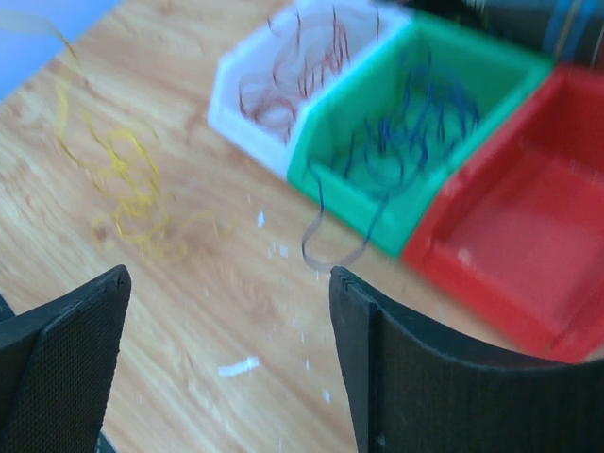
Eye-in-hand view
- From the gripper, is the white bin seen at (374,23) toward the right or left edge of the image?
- Right.
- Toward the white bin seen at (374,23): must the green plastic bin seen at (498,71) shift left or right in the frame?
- Left.
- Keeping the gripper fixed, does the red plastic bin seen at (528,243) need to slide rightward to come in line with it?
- No.
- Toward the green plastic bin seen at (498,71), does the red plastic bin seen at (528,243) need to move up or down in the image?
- Up.
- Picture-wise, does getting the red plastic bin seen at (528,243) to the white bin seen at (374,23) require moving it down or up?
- Up.
